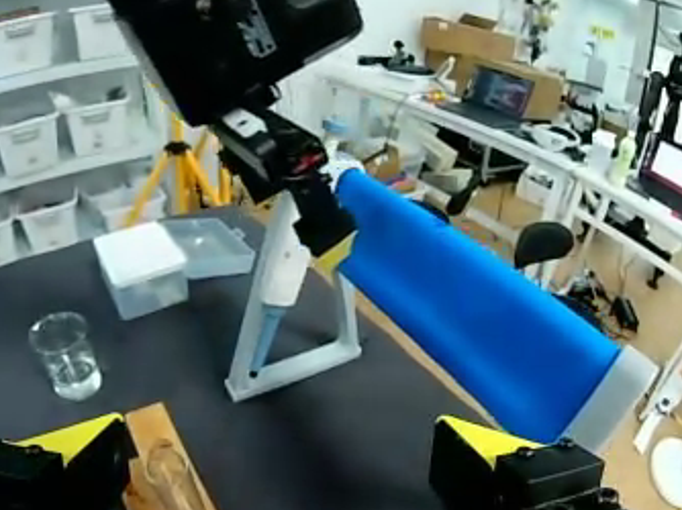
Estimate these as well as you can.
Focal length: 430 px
Operator: Okay, the tip box at (141, 270) versus point (282, 441): which one's closer to the camera? Use a full sentence.
Robot: In this photo, of the tip box at (141, 270) and point (282, 441), the one closer to the camera is point (282, 441).
Operator: what's the real distance the tip box at (141, 270) to point (282, 441)
Use a full sentence.
Robot: The real-world distance between the tip box at (141, 270) and point (282, 441) is approximately 28.1 centimetres.
Operator: By what amount is point (141, 105) deeper than point (258, 415)? Use a full sentence.
Robot: The offset in depth of point (141, 105) relative to point (258, 415) is 155.3 centimetres.
Operator: If I'm looking through this camera, how far away is point (80, 449)? Use a full sentence.
Robot: Point (80, 449) lies at roughly 7.5 centimetres from the camera.
Operator: How far away from the viewer does point (137, 339) sit? Use a full sentence.
Robot: Point (137, 339) has a depth from the camera of 49.1 centimetres.
Operator: What depth would a depth sensor at the camera report for point (611, 184)? Use a full sentence.
Robot: Point (611, 184) sits 138.1 centimetres from the camera.
Operator: What's the distance from my viewpoint to point (386, 235)? Use a full sentence.
Robot: Point (386, 235) sits 27.7 centimetres from the camera.
